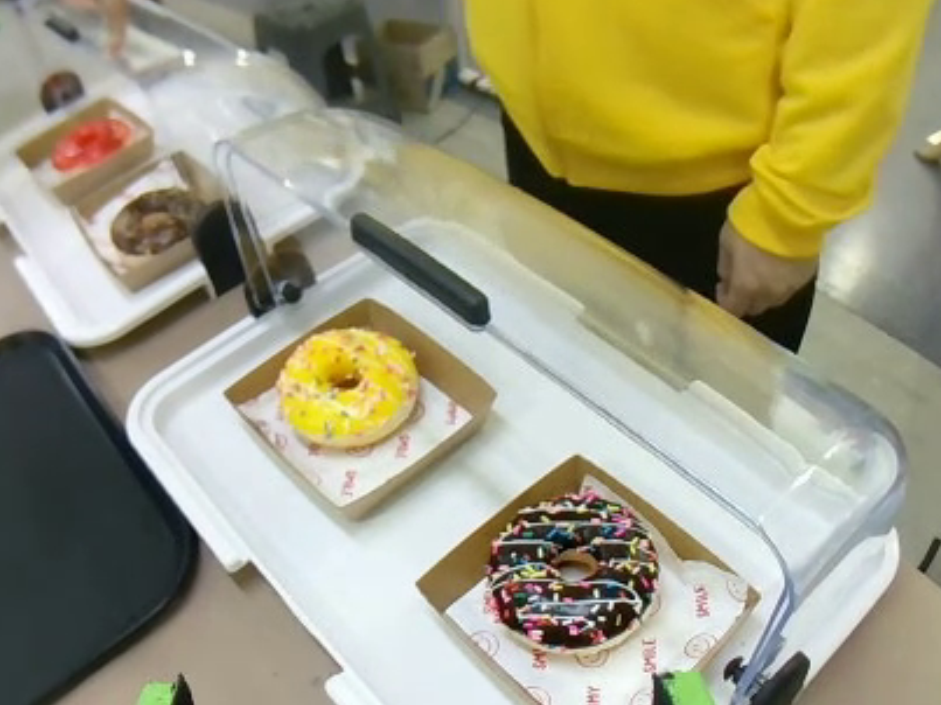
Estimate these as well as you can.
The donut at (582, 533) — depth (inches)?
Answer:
18.1 in
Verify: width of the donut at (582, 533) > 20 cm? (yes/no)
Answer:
No
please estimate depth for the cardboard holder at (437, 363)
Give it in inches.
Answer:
22.8 in
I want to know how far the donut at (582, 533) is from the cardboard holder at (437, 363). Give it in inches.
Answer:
7.0 in
